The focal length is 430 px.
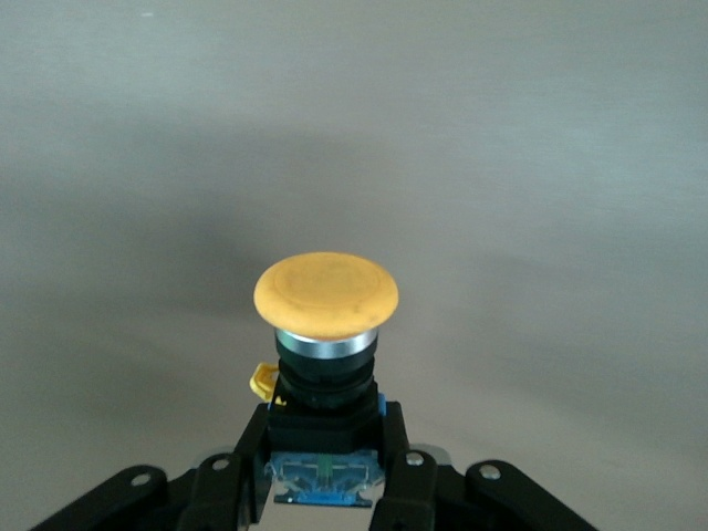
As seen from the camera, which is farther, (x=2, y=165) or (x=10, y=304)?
(x=10, y=304)

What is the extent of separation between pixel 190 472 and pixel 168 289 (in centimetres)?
20.2

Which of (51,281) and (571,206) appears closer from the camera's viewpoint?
(571,206)

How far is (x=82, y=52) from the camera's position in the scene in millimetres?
261

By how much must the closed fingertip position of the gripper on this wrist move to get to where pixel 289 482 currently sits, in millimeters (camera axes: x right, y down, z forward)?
(-10, 7, -32)

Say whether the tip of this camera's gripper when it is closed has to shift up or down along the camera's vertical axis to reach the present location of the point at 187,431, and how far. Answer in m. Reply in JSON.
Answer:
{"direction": "down", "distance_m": 0.068}

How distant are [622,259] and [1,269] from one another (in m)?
0.423

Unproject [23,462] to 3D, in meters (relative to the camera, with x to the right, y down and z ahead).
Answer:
(-0.278, 0.164, 0.355)

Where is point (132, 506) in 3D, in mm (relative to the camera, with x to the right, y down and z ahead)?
(-52, 56, 99)

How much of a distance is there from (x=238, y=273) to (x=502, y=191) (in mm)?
178

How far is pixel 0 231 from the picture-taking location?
11.79 inches

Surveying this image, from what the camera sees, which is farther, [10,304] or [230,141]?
[10,304]

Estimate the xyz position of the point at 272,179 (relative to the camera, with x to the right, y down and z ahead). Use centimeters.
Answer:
(-5.3, -5.5, 27.1)

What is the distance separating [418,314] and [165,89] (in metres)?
0.214

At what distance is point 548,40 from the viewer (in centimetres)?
23.4

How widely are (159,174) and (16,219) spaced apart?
11.5 centimetres

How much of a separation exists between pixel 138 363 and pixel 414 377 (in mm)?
204

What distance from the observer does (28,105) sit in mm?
273

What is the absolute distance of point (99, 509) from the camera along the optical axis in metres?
0.096

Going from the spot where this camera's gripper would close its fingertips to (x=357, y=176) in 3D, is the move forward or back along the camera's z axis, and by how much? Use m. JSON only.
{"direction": "forward", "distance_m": 0.101}

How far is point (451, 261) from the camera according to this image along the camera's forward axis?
0.273m

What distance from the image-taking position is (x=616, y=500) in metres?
0.307

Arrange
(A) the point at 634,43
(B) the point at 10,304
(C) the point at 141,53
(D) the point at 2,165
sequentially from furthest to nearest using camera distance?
(B) the point at 10,304, (D) the point at 2,165, (C) the point at 141,53, (A) the point at 634,43

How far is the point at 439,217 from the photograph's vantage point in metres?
0.266

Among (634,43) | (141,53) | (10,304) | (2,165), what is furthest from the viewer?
(10,304)

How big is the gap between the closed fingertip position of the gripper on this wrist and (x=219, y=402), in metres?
0.185

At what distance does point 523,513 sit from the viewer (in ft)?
0.303
